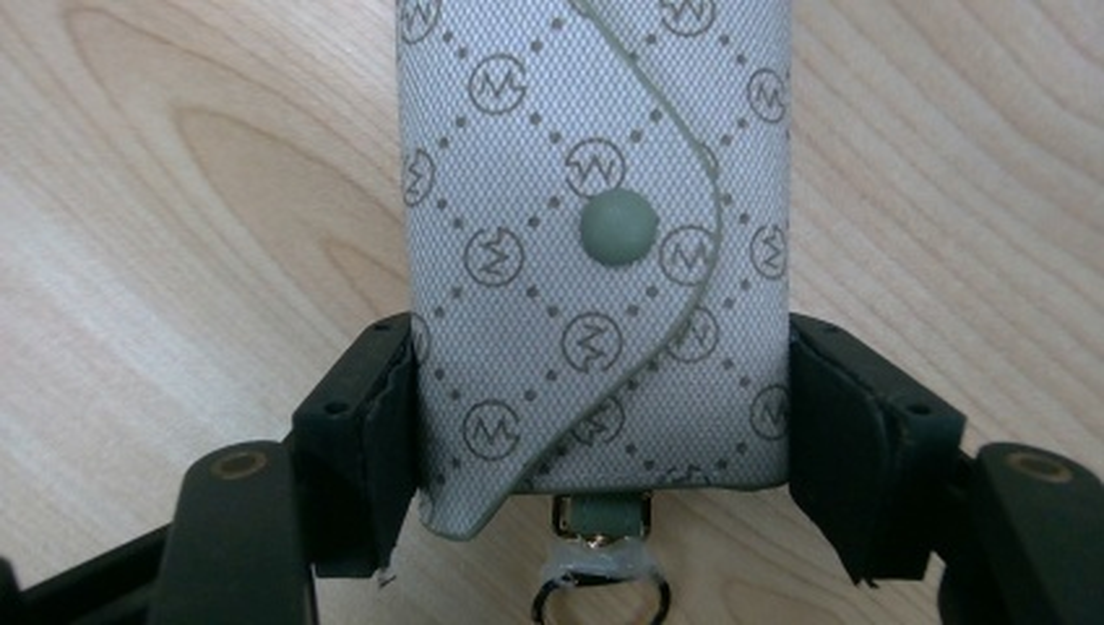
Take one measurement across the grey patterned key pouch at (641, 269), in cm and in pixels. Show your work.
Actual size ≈ 4.9 cm
Endpoints: (412, 269), (785, 269)
Size in pixels = 785 - 412 = 373 px
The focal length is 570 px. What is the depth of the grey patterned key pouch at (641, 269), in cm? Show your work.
Distance = focal length × actual size / size in pixels = 570 × 4.9 / 373 = 7.5 cm
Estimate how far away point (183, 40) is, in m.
0.110
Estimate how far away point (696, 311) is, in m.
0.073
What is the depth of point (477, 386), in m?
0.072
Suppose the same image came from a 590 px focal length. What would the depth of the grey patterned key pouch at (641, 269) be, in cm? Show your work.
Distance = focal length × actual size / size in pixels = 590 × 4.9 / 373 = 7.8 cm
